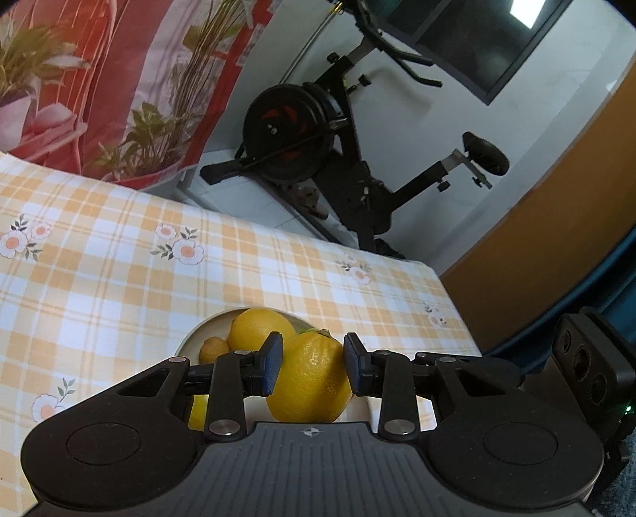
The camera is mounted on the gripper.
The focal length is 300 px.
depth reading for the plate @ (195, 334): 233 mm.
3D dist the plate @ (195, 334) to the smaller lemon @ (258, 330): 55 mm.
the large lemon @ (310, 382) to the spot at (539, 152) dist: 1429 mm.
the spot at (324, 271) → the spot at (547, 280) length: 732 mm.
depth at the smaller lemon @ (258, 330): 238 mm.
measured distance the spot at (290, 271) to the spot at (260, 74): 1256 mm.
